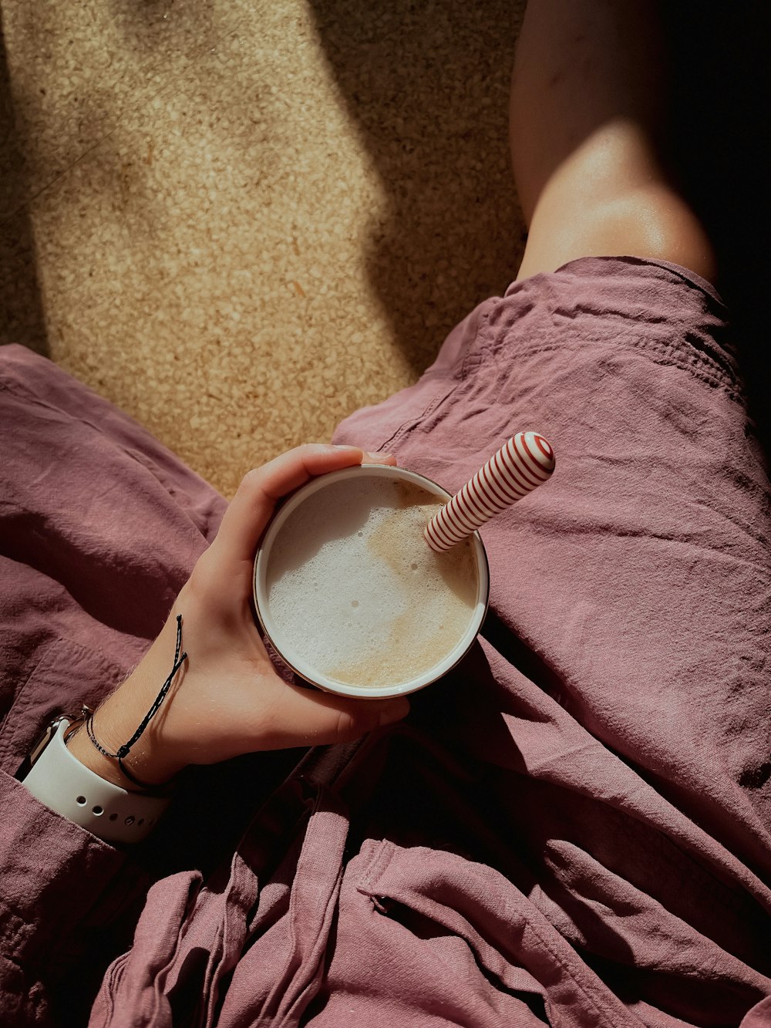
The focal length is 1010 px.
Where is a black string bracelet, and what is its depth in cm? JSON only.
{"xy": [145, 721], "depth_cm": 38.6}
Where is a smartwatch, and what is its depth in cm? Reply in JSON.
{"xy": [86, 789], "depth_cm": 40.3}
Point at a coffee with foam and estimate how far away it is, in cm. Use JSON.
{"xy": [368, 585], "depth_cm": 36.3}
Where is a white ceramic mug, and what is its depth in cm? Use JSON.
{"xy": [338, 496], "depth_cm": 36.5}
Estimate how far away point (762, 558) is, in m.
0.412
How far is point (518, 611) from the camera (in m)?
0.411
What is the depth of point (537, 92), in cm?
48.3
